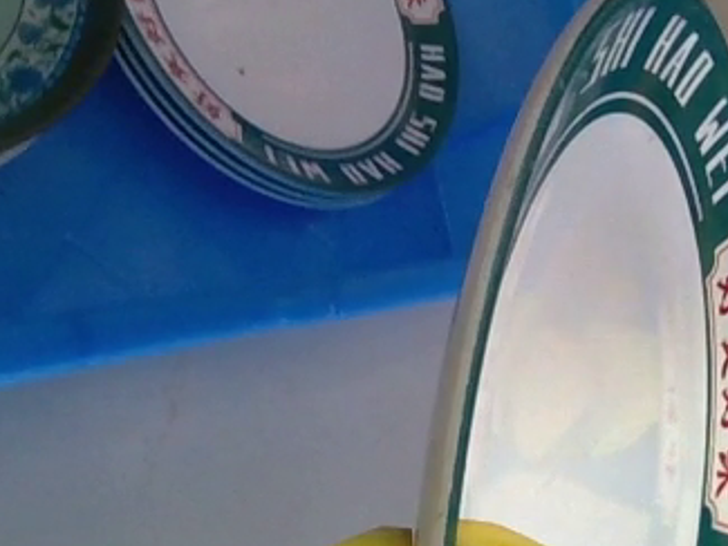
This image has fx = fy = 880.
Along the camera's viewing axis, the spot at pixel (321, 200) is 33 cm out.
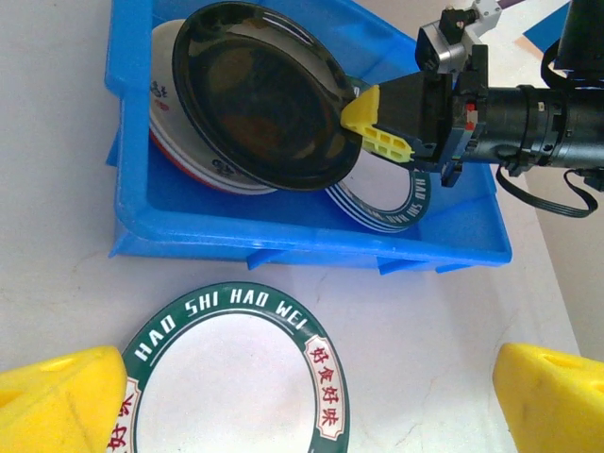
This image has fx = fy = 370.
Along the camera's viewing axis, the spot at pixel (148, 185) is 27 cm out.
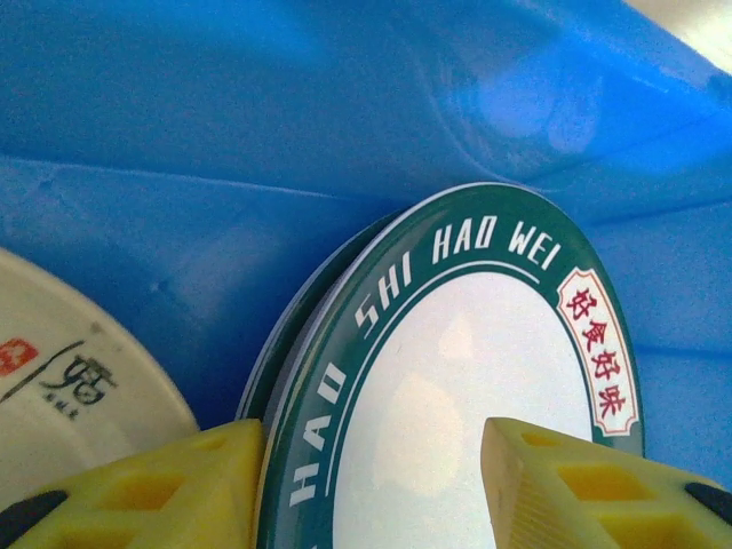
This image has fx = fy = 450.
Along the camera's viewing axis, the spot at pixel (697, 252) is 18 cm out.
